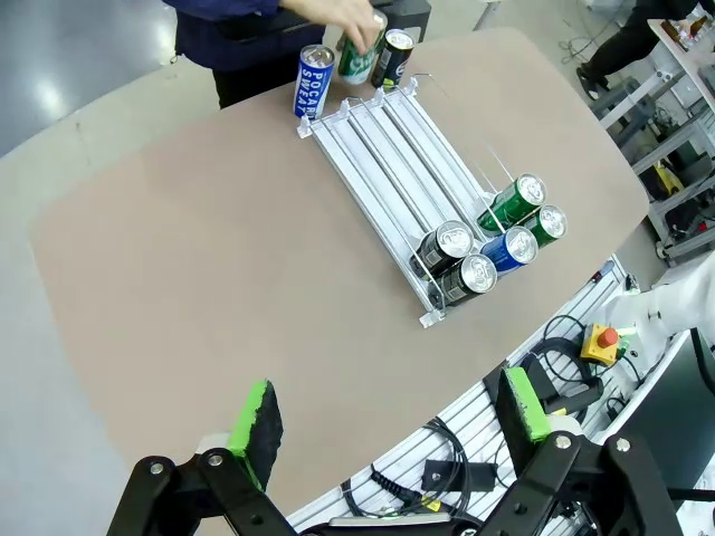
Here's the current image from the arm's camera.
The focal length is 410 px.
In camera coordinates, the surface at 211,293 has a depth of 0.543 metres.
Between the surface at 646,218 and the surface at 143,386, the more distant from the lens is the surface at 646,218.
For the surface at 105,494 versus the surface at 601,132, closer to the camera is the surface at 601,132.
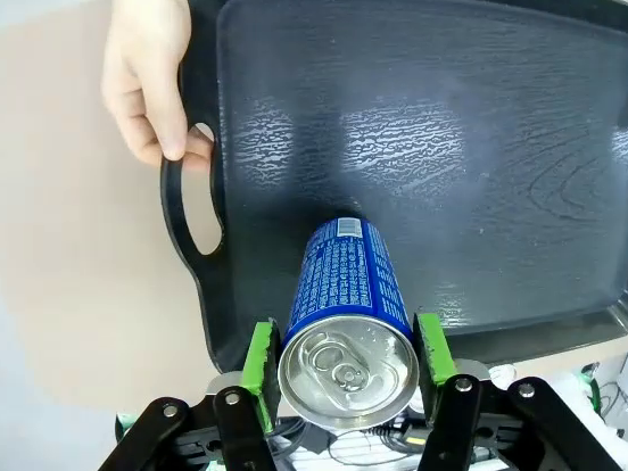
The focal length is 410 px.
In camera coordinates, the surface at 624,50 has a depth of 0.248 metres.
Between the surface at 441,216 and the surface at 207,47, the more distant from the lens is the surface at 441,216.
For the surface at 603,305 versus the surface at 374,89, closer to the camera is the surface at 374,89.
